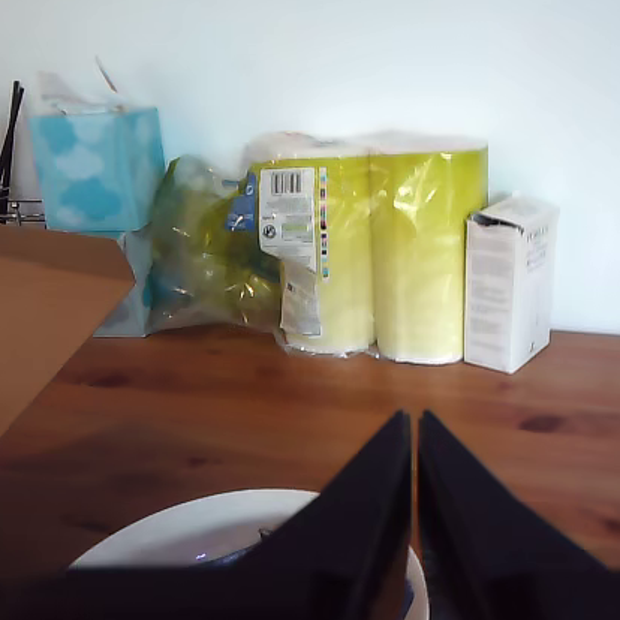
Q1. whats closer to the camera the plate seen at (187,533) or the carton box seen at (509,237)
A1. The plate.

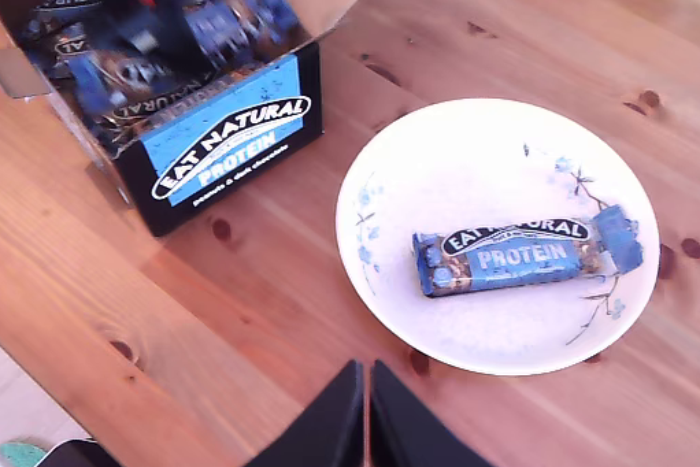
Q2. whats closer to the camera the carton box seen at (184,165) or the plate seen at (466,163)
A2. The carton box.

